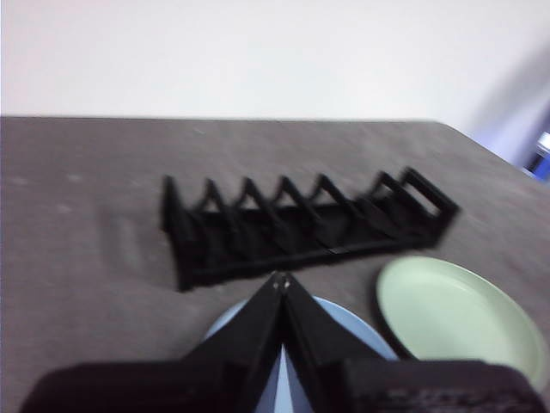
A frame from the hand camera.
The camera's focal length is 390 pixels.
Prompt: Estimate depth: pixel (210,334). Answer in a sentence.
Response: The camera is 0.389 m from pixel (210,334).

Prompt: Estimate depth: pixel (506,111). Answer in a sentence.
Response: The camera is 1.255 m from pixel (506,111).

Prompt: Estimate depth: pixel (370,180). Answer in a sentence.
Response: The camera is 0.737 m from pixel (370,180).

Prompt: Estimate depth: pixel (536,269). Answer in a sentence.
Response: The camera is 0.615 m from pixel (536,269).

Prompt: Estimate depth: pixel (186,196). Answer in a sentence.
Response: The camera is 0.569 m from pixel (186,196).

